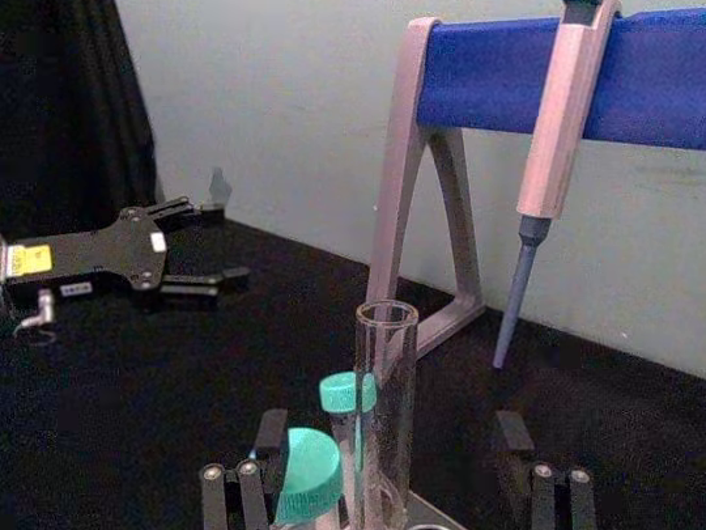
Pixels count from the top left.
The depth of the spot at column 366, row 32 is 53.3 centimeters.
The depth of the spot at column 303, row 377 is 44.2 centimeters.
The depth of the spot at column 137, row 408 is 41.3 centimeters.
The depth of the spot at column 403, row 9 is 49.3 centimeters.
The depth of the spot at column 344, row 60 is 56.9 centimeters.
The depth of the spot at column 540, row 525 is 11.9 centimeters.
